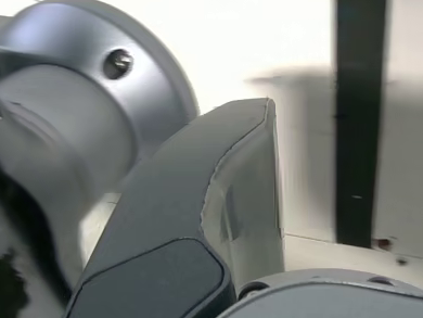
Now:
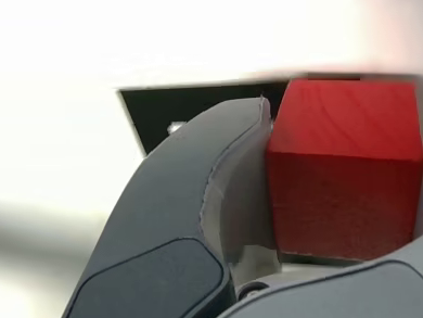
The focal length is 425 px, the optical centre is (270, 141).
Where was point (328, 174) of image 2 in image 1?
out of view
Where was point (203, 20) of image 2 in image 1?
out of view
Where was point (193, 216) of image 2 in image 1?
on the gripper
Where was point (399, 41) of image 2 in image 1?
out of view
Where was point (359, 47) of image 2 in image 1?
out of view
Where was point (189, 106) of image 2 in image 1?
out of view
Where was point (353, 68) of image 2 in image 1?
out of view
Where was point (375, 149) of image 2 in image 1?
out of view
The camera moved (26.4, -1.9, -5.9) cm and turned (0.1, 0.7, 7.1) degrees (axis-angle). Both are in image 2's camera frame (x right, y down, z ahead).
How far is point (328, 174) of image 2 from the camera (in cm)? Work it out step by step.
In image 1: out of view, so can't triangulate
Estimated depth ≈ 10.7 cm
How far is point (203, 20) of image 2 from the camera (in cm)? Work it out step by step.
In image 1: out of view, so can't triangulate
Estimated depth ≈ 14.7 cm
